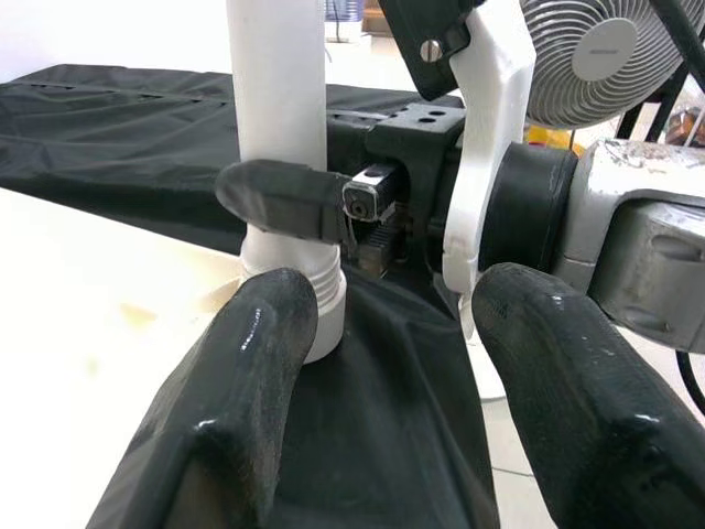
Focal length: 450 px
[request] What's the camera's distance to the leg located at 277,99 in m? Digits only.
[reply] 0.158
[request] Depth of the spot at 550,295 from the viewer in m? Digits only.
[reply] 0.074
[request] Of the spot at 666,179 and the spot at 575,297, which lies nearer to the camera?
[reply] spot at 575,297
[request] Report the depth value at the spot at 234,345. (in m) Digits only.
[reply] 0.064
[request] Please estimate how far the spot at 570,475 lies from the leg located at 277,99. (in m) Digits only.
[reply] 0.142
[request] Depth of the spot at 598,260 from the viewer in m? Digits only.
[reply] 0.123
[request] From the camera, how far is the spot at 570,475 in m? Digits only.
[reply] 0.063
